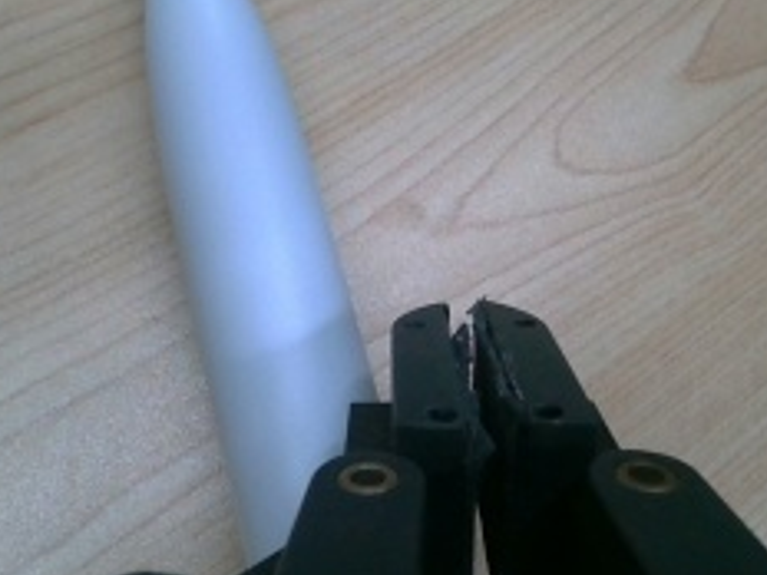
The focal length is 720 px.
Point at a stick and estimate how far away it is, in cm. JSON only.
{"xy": [252, 226], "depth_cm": 11.5}
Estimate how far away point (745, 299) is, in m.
0.15
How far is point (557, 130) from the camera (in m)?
0.15
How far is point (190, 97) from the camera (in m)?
0.12
